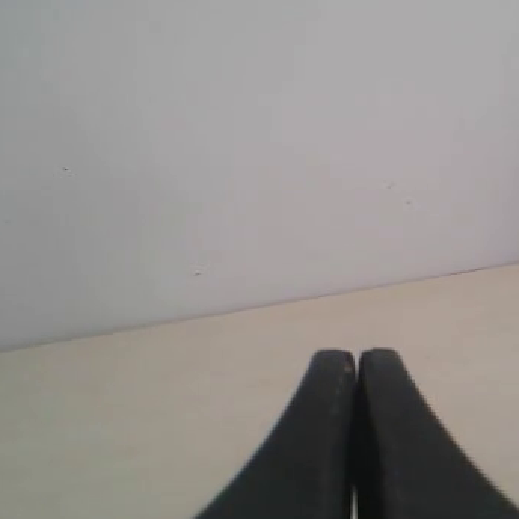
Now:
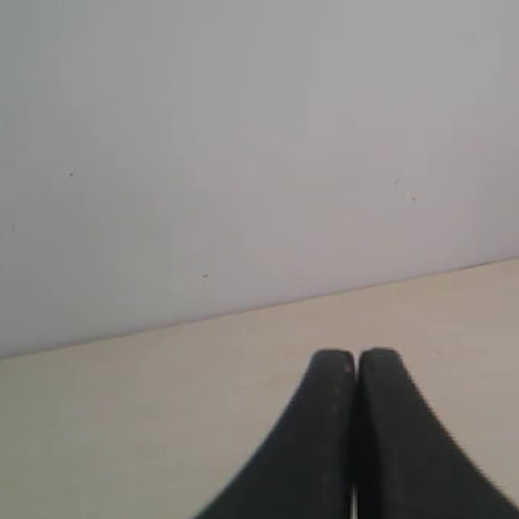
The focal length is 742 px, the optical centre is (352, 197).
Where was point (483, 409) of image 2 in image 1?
[474, 414]
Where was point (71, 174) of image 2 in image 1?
[68, 168]
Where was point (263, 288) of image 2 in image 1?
[257, 288]
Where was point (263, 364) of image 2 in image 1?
[255, 363]
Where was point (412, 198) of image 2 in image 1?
[408, 201]
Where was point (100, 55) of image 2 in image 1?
[100, 50]
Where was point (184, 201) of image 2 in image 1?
[181, 198]
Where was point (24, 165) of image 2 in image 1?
[21, 158]
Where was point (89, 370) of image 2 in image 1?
[81, 365]
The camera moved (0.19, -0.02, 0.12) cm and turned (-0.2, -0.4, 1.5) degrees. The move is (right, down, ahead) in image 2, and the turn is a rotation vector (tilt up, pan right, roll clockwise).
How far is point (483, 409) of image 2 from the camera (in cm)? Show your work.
Match in image 1: (474, 414)
Lens distortion: small
With the camera's turn undone = (474, 414) rotated by (0.2, 0.4, -1.5) degrees = (485, 408)
Disparity in x = 485 - 483 = 2 px, too small to triangulate
Depth by eye ≈ 50.3 cm
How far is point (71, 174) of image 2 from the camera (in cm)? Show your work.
Match in image 1: (68, 168)
Lens distortion: small
With the camera's turn undone = (68, 168) rotated by (0.2, 0.4, -1.5) degrees = (73, 173)
Disparity in x = 73 - 71 = 2 px, too small to triangulate
Depth by eye ≈ 65.2 cm
